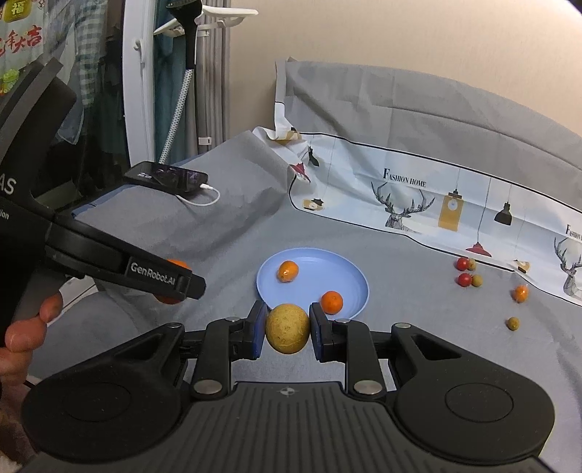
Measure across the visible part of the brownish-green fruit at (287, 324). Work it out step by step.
Real span ≈ 2.4 cm
Endpoints: (287, 303), (287, 354)
Span in pixels = 354 − 303 = 51 px
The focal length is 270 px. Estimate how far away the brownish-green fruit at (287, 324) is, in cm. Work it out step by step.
Distance = focal length × real span ÷ span in pixels = 270 × 2.4 ÷ 51 = 12.7 cm
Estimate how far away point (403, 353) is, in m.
0.075
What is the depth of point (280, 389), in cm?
5.7
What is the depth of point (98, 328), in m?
0.285
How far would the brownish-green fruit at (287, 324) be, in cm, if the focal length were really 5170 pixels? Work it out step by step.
Distance = focal length × real span ÷ span in pixels = 5170 × 2.4 ÷ 51 = 243.3 cm
